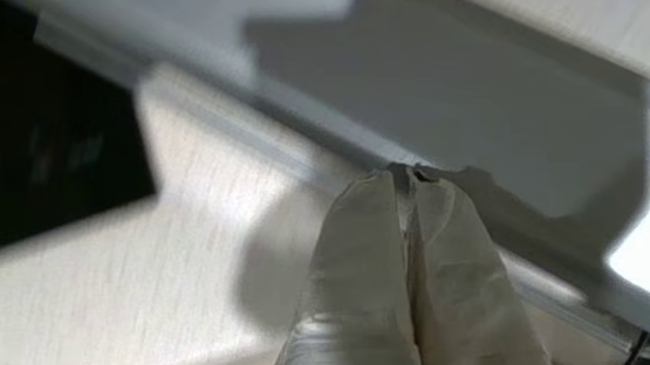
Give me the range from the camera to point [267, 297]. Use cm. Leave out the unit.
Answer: 41.4
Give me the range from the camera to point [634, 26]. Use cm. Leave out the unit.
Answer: 39.2
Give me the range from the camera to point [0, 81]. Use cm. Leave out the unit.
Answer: 46.7
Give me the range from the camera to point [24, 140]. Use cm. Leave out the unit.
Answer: 45.8
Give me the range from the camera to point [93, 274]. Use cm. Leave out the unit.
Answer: 43.9
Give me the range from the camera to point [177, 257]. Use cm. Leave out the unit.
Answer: 42.9
